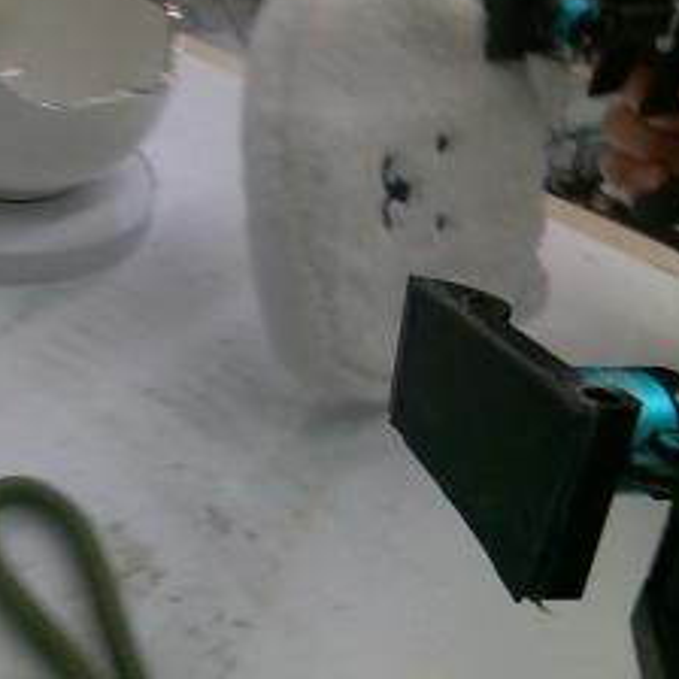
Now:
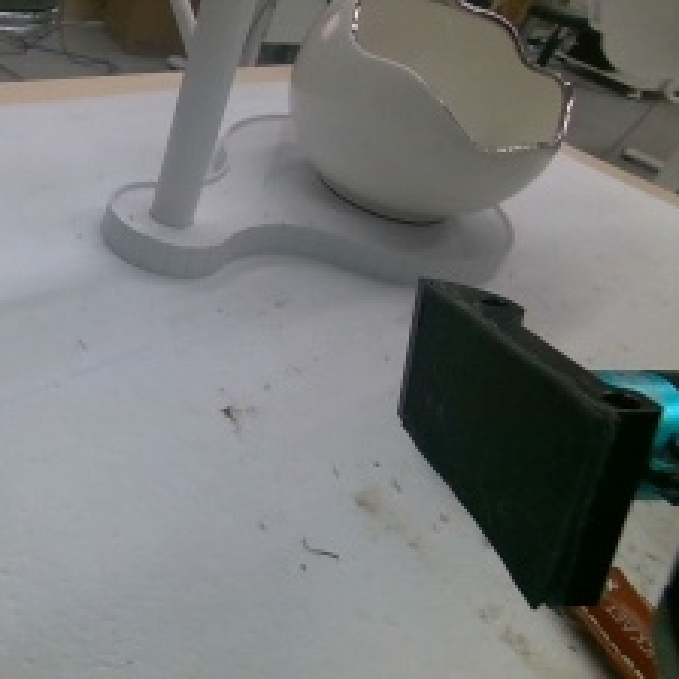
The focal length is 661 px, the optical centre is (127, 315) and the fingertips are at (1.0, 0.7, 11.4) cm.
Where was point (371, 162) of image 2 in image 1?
out of view
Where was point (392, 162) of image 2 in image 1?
out of view
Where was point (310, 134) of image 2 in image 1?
out of view
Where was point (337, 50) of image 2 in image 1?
out of view
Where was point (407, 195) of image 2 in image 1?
[3, 171]
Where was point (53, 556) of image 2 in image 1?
out of view
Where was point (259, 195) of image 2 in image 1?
out of view
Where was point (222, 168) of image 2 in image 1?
out of view
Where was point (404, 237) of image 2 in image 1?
[15, 221]
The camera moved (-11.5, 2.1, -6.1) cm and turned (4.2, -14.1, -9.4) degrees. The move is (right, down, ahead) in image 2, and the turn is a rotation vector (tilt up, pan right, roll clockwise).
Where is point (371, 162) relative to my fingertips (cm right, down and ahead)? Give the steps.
In image 1: out of view, so can't triangulate
Depth by eye ~ 31.2 cm
Right of the camera = (x - centre x) * depth / focal length = (371 - 127) * 31.2 / 661 = 11.5 cm
Down from the camera = (y - centre y) * depth / focal length = (162 - 315) * 31.2 / 661 = -7.2 cm
Offset = (right, down, depth) - fingertips = (11.5, -7.2, 31.2) - (1.0, 0.7, 11.4) = (10.5, -7.9, 19.8) cm
Between the fingers? no
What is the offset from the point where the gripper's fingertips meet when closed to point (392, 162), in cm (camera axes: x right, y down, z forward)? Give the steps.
In image 1: out of view, so can't triangulate
Depth by eye ~ 30.5 cm
Right of the camera = (x - centre x) * depth / focal length = (392 - 127) * 30.5 / 661 = 12.2 cm
Down from the camera = (y - centre y) * depth / focal length = (162 - 315) * 30.5 / 661 = -7.1 cm
Offset = (right, down, depth) - fingertips = (12.2, -7.1, 30.5) - (1.0, 0.7, 11.4) = (11.2, -7.8, 19.1) cm
Between the fingers? no
